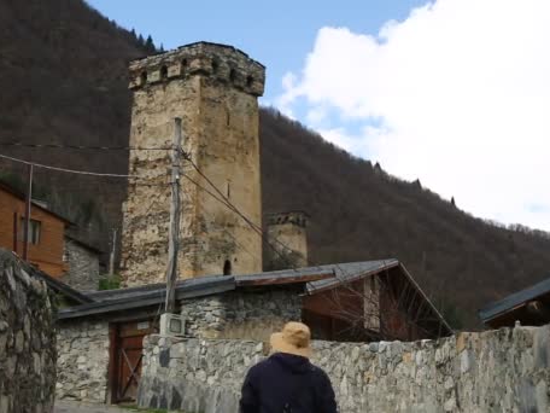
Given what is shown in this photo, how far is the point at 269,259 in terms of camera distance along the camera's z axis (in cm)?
7090

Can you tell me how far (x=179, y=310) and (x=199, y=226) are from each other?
16.9 meters

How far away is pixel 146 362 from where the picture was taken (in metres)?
16.3

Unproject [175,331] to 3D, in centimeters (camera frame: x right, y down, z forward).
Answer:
(-195, 244, 1757)

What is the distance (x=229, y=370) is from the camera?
48.2 ft

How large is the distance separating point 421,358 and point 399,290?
52.7ft

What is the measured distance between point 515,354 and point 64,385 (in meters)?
14.9

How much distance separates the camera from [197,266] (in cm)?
3513

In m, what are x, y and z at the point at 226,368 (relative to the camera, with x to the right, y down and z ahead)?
(-0.80, 2.66, 14.77)

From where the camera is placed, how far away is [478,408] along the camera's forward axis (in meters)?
6.69

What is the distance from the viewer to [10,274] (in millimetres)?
5308

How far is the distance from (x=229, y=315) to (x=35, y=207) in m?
16.6

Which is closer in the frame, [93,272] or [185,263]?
[185,263]

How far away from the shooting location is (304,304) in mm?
21131

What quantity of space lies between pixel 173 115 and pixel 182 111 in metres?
0.56

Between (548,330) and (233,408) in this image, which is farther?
(233,408)

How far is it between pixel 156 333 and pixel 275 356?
43.9 feet

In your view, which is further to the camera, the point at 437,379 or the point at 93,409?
the point at 93,409

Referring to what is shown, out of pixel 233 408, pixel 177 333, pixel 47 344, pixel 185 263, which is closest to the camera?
pixel 47 344

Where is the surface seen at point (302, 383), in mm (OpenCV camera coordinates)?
(140, 915, 4672)

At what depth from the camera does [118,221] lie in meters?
70.2

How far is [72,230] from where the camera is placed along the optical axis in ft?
175

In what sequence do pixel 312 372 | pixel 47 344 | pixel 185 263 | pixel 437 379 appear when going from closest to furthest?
pixel 312 372 < pixel 47 344 < pixel 437 379 < pixel 185 263
